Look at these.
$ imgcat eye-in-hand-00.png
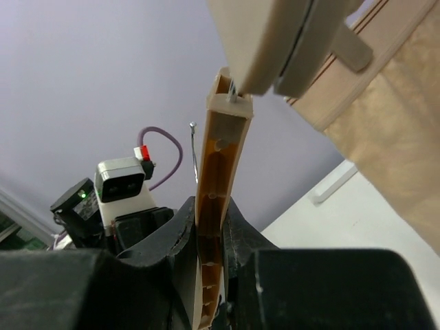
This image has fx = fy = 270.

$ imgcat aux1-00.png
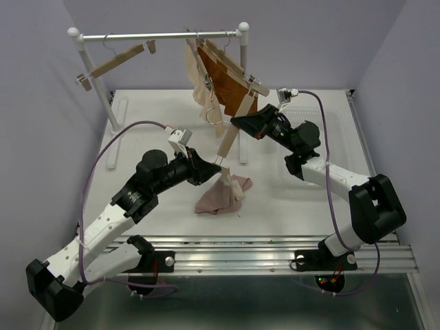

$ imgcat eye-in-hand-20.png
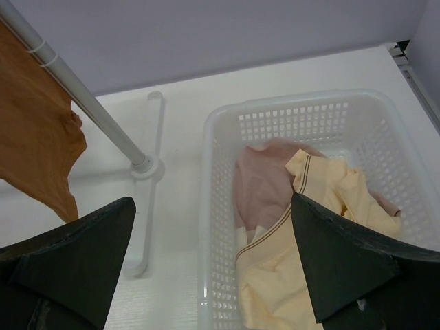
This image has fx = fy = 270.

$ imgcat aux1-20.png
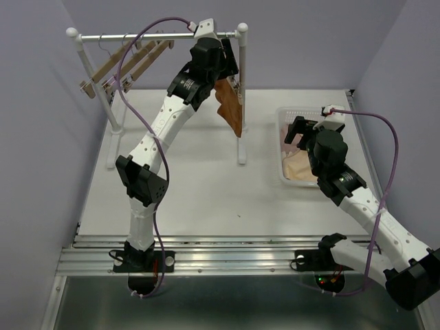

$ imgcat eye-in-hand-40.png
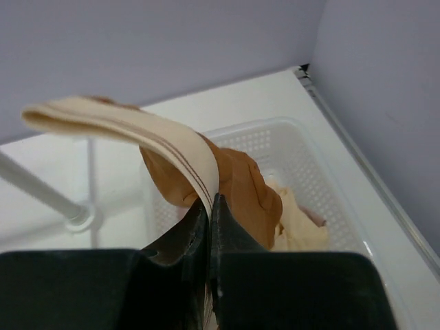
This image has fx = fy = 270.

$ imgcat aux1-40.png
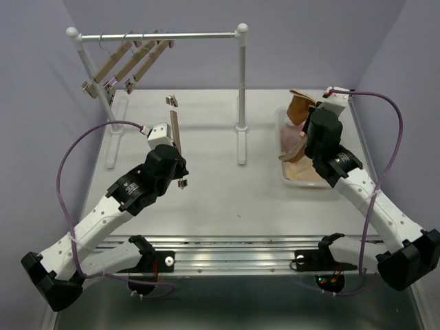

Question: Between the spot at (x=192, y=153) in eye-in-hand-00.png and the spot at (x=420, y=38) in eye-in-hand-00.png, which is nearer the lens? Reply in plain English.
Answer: Depth-wise, of the spot at (x=420, y=38) in eye-in-hand-00.png and the spot at (x=192, y=153) in eye-in-hand-00.png, the nearer is the spot at (x=420, y=38) in eye-in-hand-00.png.

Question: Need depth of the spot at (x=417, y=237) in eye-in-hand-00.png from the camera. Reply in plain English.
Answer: The depth of the spot at (x=417, y=237) in eye-in-hand-00.png is 0.415 m.

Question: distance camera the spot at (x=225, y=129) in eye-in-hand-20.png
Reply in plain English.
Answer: The camera is separated from the spot at (x=225, y=129) in eye-in-hand-20.png by 0.416 m.

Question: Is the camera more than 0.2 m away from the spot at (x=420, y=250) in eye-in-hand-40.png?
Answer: yes

